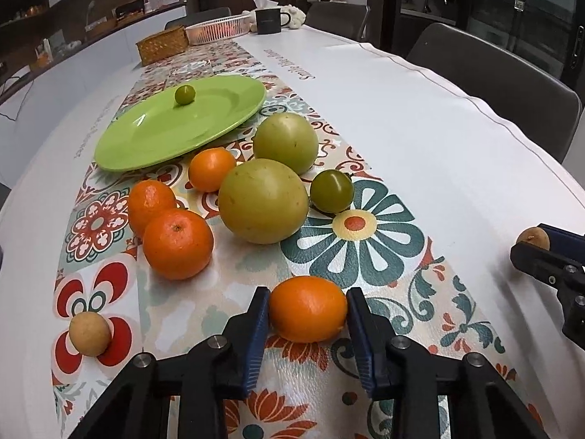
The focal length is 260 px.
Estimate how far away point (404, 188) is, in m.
0.186
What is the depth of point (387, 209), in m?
0.172
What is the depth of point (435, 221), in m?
0.166
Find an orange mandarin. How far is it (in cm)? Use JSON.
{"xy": [308, 308], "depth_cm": 10.0}
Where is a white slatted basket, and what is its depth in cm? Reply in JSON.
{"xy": [219, 29], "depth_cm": 63.9}
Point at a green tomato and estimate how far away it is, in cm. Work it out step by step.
Location: (332, 190)
Edges: (332, 169), (332, 215)
Apparent span = 215 - 169 = 46 px
Actual span ≈ 2.9 cm
Depth = focal length · actual span / apparent span = 260 · 2.9 / 46 = 16.4 cm
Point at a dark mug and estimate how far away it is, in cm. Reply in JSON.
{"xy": [268, 21], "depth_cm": 63.3}
